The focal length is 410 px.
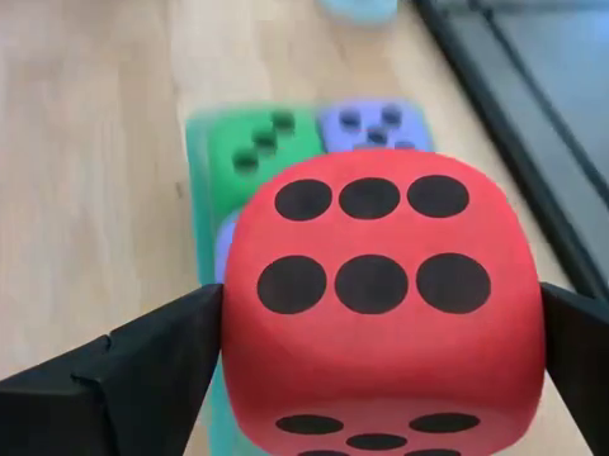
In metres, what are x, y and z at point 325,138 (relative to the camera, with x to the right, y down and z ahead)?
(0.015, -0.063, 0.289)

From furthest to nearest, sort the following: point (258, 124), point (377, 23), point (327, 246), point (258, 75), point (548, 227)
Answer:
point (377, 23) > point (258, 75) > point (548, 227) > point (258, 124) > point (327, 246)

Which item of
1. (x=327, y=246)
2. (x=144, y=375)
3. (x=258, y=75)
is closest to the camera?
(x=144, y=375)

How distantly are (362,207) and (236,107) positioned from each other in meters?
0.333

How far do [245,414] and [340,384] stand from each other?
27 mm

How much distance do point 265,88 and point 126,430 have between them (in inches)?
15.42

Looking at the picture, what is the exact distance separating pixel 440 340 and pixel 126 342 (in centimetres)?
5.9

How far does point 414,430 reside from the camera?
9.4cm

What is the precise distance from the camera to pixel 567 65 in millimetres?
1831

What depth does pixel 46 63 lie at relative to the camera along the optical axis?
40.6 cm

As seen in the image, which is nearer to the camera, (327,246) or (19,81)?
(327,246)

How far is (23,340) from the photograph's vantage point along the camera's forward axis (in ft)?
0.939

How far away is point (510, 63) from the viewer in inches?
70.42

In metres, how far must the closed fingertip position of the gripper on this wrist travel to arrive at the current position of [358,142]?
0.198

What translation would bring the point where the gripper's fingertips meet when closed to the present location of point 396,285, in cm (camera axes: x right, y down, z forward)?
(0.1, -0.7, -2.1)

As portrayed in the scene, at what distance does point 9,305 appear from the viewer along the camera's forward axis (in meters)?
0.296

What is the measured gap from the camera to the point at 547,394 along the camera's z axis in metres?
0.294

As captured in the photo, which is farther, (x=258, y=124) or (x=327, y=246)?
(x=258, y=124)

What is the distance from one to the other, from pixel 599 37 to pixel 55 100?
8.132 ft

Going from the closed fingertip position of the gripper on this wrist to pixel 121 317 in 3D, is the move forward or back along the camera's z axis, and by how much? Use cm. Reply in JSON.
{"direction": "forward", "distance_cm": 19.1}

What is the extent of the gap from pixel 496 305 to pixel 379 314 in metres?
0.025

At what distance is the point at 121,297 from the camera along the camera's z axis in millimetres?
306

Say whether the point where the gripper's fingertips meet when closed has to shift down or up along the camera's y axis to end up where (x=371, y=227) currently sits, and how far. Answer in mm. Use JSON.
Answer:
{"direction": "up", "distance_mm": 19}

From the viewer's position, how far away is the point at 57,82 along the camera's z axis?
0.397 meters

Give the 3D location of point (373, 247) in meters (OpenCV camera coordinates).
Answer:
(0.016, 0.004, 0.092)

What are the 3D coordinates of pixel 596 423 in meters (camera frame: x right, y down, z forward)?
(0.059, 0.039, 0.078)

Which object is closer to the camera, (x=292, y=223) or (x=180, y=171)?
(x=292, y=223)
